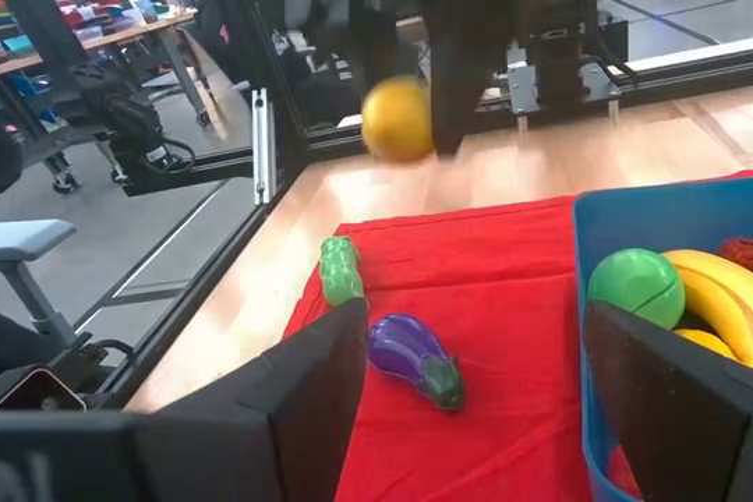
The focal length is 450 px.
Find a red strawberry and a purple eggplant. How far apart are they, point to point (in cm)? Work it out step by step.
Red strawberry: pixel (742, 250), depth ≈ 24.8 cm
Purple eggplant: pixel (407, 354), depth ≈ 25.2 cm
Difference in the image plane ≈ 19.5 cm
Depth difference = 25.2 − 24.8 = 0.4 cm
Distance = √(difference in the image plane² + depth difference²) = √(19.5² + 0.4²) = 19.5 cm
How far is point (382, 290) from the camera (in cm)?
34.5
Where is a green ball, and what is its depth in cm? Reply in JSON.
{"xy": [633, 279], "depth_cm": 23.0}
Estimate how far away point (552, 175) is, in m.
0.44
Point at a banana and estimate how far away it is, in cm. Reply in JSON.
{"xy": [734, 299], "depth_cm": 22.4}
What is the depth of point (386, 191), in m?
0.49
